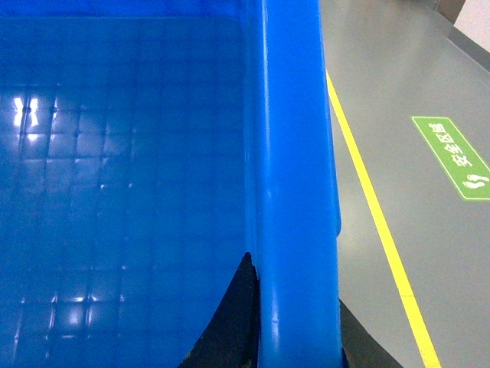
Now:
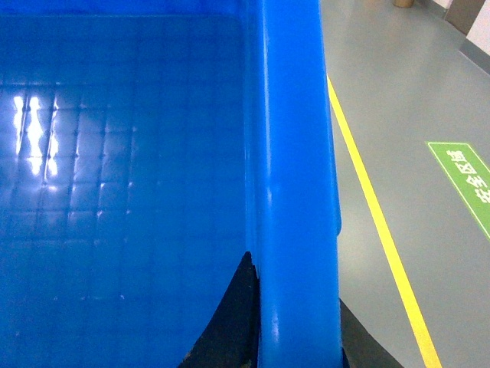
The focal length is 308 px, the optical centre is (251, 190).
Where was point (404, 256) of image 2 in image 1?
[386, 208]
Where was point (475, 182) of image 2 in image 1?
[452, 149]
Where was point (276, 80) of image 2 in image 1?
moved
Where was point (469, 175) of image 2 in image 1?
[447, 144]
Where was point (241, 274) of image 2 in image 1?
on the gripper
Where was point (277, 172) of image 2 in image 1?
moved
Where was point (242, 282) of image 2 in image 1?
on the gripper
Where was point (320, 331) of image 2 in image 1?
on the gripper
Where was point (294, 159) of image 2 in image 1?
moved
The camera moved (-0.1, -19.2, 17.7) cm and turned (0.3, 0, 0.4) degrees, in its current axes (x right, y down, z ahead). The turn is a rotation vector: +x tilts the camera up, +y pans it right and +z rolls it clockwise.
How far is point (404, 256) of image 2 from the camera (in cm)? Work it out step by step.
Match in image 1: (386, 208)
Lens distortion: small
Corrected for the turn = (386, 208) rotated by (-0.3, 0, -0.4) degrees = (386, 209)
Disparity in y = 209 - 256 = -47 px
Pixels from centre = 209 - 190 = 19 px
Depth = (focal length * move down - pixels from centre * move ahead) / disparity = (308 * (-19.2) - 19 * 17.7) / (-47) = (-5913.6 - 336.3) / (-47) = -6249.9 / (-47) = 133.0 cm
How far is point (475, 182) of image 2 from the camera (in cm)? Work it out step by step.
Match in image 1: (452, 149)
Lens distortion: small
Corrected for the turn = (452, 149) rotated by (-0.3, 0, -0.4) degrees = (452, 149)
Disparity in y = 149 - 182 = -33 px
Pixels from centre = 149 - 190 = -41 px
Depth = (focal length * move down - pixels from centre * move ahead) / disparity = (308 * (-19.2) - (-41) * 17.7) / (-33) = (-5913.6 - (-725.7)) / (-33) = -5187.9 / (-33) = 157.2 cm
